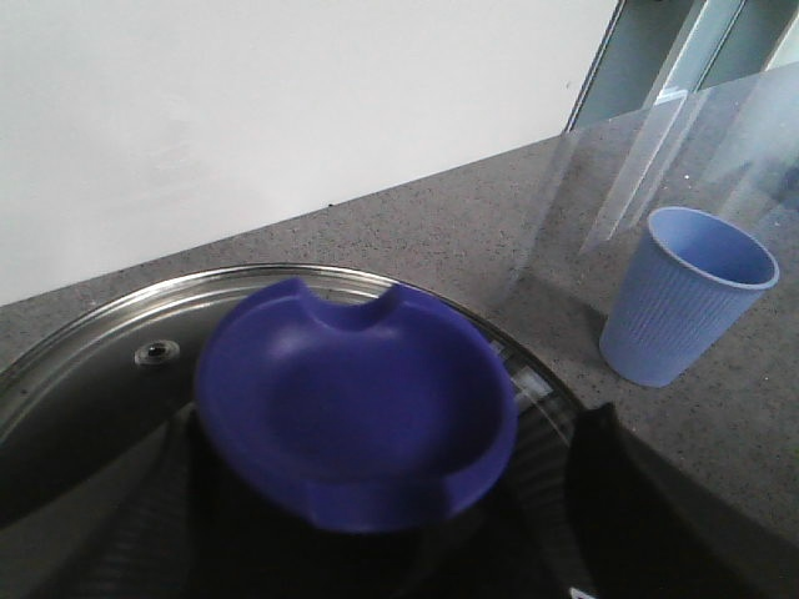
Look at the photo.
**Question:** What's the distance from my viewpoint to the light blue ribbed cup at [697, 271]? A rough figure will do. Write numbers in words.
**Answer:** Thirty-five centimetres

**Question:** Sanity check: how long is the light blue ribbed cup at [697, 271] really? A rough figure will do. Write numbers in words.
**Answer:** Twelve centimetres

